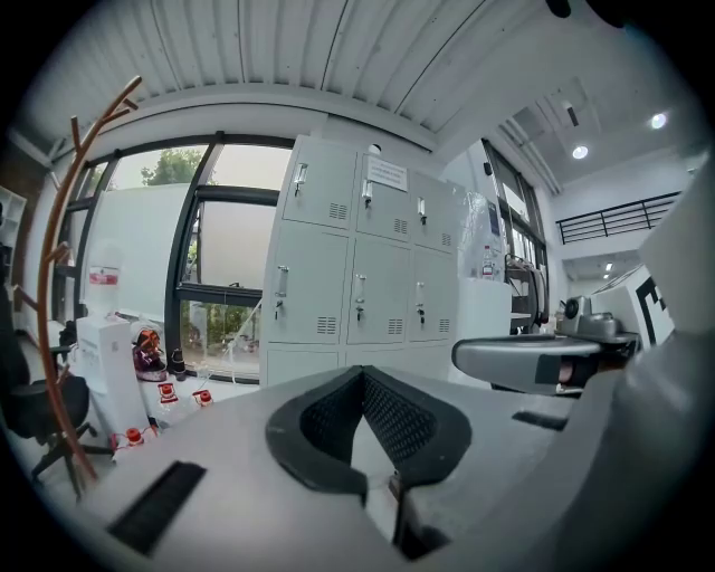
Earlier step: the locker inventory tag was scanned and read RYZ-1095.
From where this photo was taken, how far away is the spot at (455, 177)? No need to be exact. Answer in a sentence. That's 1550mm.
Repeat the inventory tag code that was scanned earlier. RYZ-1095
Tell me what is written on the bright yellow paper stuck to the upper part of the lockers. The paper is white, not yellow, and its text isn't legible.
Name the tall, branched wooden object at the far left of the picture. A coat stand
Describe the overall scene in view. This is a wide fisheye view of a bright indoor space with large dark-framed windows, a ribbed white ceiling and a bank of pale grey metal lockers. A wooden coat stand, a white water dispenser and a black office chair are on the left, with robot-like equipment on the right. The gripper's black textured fingers are in the foreground.
